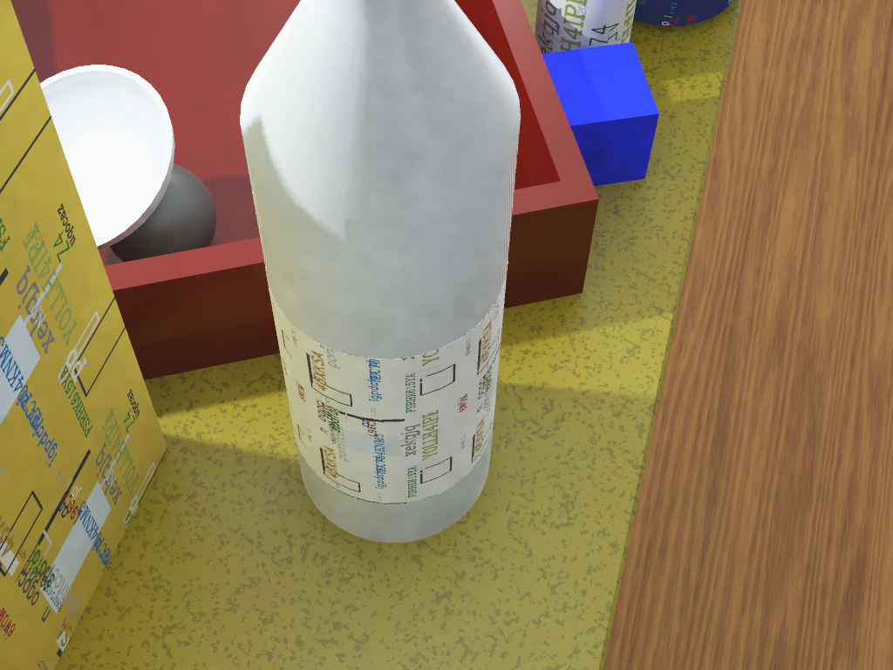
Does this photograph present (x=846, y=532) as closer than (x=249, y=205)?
No

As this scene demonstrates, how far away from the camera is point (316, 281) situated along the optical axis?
423 millimetres

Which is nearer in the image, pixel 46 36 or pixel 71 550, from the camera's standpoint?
pixel 71 550

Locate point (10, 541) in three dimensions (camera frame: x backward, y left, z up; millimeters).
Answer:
(-475, 158, -75)

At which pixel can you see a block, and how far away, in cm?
(607, 109), 65.7 cm

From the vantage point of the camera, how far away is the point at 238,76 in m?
0.73

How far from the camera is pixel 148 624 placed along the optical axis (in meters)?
0.56

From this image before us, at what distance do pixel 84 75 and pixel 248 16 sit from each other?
168mm

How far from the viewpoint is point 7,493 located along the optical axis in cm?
46.2

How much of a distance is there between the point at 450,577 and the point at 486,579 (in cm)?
1.6

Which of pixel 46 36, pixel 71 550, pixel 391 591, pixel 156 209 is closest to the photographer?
pixel 71 550

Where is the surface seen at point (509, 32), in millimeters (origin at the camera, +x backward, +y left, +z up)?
(-652, -31, 150)

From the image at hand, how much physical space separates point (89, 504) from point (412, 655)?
149mm

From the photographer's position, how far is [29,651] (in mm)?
519

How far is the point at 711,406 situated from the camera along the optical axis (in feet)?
4.68

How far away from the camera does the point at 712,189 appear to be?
1.59 m

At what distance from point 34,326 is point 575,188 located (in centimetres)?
25.8

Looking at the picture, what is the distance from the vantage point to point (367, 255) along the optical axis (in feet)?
1.32
